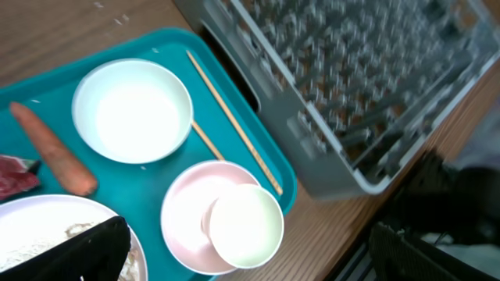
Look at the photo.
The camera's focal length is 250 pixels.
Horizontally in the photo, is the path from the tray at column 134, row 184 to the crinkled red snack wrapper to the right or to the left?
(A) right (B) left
B
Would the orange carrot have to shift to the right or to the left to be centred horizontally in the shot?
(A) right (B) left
A
